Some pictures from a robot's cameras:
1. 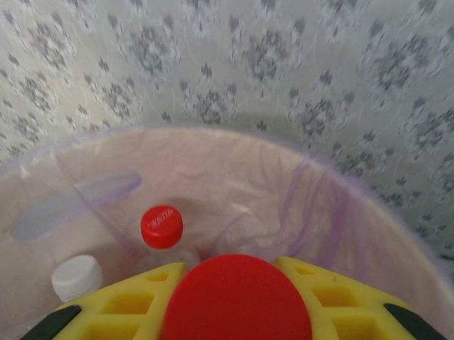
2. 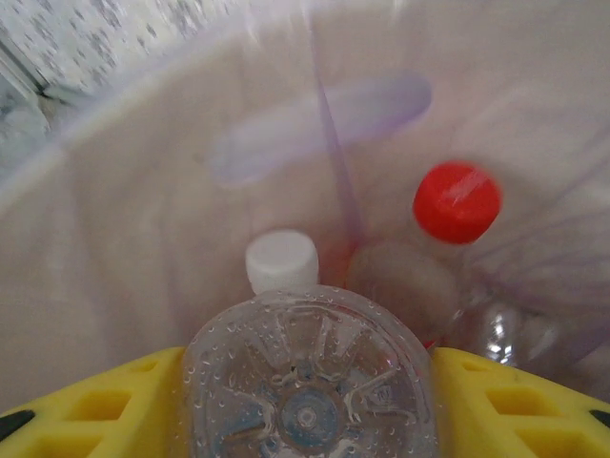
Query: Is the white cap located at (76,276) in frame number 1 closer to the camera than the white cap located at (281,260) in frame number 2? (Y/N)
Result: N
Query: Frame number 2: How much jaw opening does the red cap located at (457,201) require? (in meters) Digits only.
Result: 0.029
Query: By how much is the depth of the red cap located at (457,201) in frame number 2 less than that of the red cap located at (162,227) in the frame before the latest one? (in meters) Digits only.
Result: 0.062
